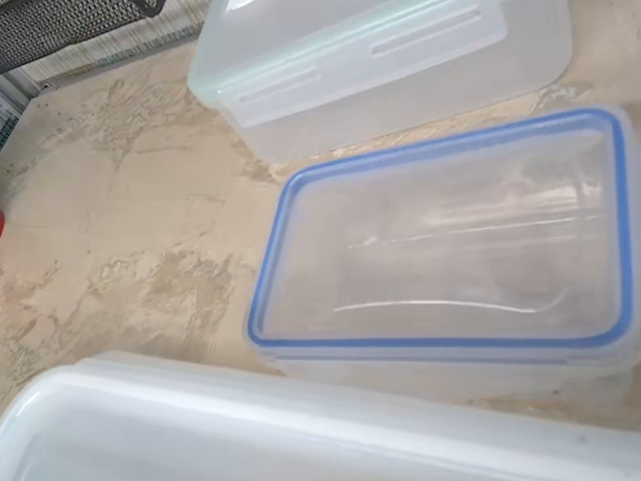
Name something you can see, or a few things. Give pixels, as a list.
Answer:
- small blue-rimmed box (449, 248)

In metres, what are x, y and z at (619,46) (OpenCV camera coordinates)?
(0.140, -0.085, 0.282)

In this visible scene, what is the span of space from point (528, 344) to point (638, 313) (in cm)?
2.9

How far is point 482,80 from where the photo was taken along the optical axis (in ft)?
0.905

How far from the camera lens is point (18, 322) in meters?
0.417

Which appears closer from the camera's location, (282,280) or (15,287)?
(282,280)

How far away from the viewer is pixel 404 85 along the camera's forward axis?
0.918ft

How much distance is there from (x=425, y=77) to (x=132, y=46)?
1.405 feet

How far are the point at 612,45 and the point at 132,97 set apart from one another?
404 millimetres

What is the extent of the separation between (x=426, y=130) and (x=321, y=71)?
69 millimetres

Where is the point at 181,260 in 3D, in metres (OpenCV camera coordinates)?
(-0.093, 0.013, 0.358)

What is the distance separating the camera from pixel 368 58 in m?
0.269

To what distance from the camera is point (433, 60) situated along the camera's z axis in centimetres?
26.5

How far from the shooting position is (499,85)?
0.917 feet

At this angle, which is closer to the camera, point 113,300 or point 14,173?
point 113,300

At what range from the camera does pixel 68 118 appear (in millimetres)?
575

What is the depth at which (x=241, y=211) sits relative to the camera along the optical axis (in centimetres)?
35.4

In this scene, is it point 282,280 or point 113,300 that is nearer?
point 282,280
